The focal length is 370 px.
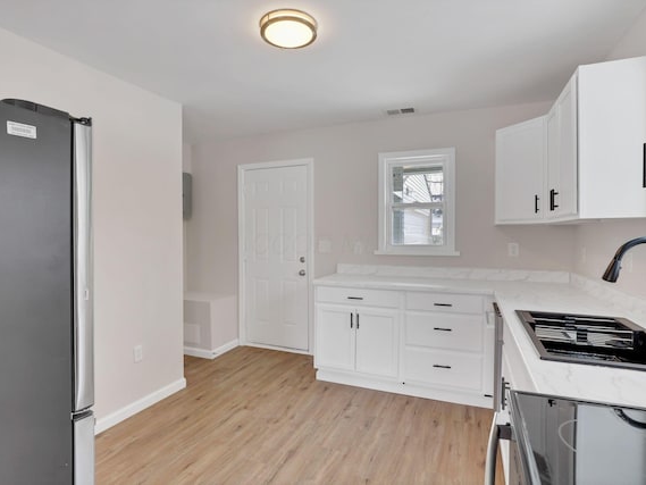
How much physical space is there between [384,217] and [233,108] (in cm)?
172

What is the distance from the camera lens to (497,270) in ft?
10.6

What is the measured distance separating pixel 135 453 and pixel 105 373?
1.93ft

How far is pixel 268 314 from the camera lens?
415cm

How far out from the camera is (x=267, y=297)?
13.6 ft

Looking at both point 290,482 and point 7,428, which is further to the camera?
point 290,482

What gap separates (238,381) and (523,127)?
121 inches

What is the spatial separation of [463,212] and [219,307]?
8.75 feet

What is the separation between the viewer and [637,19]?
6.21 ft

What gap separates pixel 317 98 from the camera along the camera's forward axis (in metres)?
3.02

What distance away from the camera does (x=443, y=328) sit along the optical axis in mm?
2860

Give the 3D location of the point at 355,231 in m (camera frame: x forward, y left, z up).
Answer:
(3.75, -0.34, 0.12)

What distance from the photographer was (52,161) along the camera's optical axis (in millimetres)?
1234

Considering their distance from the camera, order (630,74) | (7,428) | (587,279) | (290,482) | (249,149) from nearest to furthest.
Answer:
(7,428), (630,74), (290,482), (587,279), (249,149)

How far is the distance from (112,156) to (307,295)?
2.25 m

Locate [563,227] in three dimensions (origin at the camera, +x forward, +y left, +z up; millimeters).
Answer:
(3078, -2016, 124)

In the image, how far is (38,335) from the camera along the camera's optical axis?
120 centimetres

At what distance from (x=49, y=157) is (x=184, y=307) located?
3.00m

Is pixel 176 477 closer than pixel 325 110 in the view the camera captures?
Yes

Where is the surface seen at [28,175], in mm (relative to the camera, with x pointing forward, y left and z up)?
(1175, 936, 214)

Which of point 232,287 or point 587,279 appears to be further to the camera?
point 232,287

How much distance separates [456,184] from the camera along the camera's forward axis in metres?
3.37

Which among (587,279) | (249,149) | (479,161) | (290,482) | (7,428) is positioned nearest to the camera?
(7,428)
